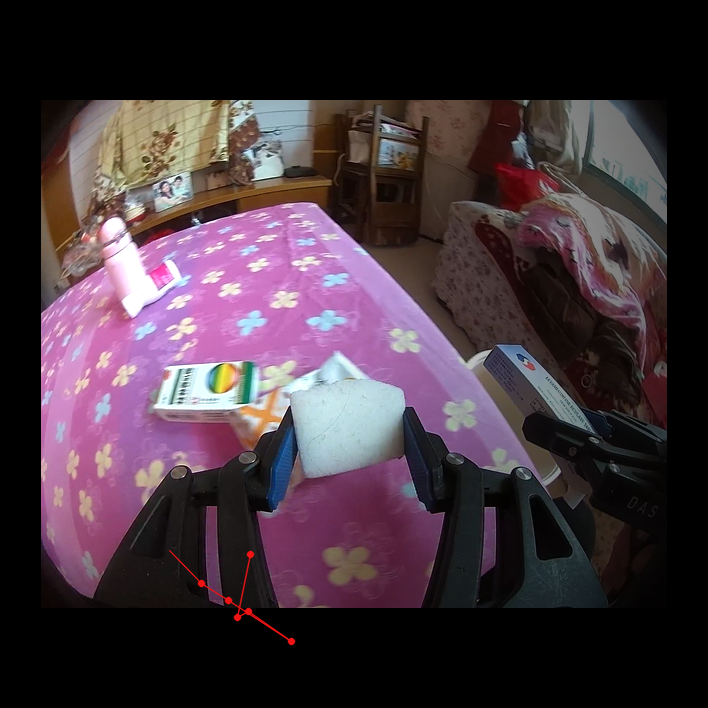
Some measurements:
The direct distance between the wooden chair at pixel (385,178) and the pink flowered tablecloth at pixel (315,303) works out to 127.8 cm.
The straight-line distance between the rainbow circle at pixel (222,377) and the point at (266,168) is 157.8 cm.
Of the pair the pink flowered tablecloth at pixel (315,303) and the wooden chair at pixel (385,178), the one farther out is the wooden chair.
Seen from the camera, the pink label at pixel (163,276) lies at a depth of 28.5 cm.
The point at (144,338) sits 25.0 cm from the camera.
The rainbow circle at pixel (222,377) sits 19.5 cm from the camera.
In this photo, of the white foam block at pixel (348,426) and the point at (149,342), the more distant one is the point at (149,342).
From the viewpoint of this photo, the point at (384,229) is 128.6 cm away.
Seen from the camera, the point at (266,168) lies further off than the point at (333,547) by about 98.0 cm.
